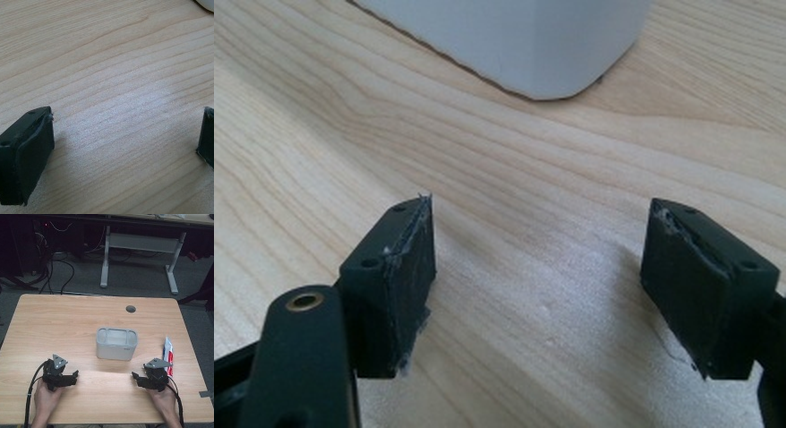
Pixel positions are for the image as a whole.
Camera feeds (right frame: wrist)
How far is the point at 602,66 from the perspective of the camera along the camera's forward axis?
0.134 meters

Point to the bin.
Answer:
[523,45]

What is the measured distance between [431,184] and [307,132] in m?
0.048

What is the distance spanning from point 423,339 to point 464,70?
0.323 feet

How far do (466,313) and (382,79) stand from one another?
0.307 ft

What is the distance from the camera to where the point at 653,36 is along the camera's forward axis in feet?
0.510

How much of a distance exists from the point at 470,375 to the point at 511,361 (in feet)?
0.034

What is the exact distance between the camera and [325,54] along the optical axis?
0.495ft

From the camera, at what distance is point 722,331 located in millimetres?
67

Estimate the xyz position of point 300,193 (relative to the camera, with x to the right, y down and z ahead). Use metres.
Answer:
(-0.061, -0.006, 0.120)

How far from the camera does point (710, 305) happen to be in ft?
0.228

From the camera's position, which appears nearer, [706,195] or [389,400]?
[389,400]

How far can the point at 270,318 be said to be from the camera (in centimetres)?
6.0

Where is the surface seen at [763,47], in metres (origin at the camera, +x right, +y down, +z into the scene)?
(0.105, -0.067, 0.152)

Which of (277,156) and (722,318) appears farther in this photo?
(277,156)

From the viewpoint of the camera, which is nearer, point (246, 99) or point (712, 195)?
point (712, 195)

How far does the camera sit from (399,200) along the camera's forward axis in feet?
0.387

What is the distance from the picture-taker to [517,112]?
13.5 cm
